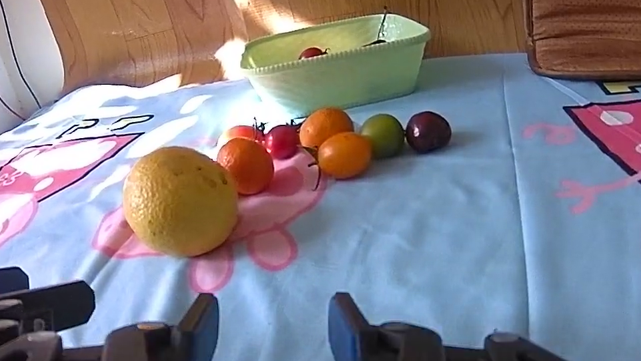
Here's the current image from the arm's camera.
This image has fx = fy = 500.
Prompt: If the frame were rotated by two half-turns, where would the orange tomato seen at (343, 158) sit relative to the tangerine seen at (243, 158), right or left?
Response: right

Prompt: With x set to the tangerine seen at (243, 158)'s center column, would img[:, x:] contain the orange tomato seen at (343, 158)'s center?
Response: yes

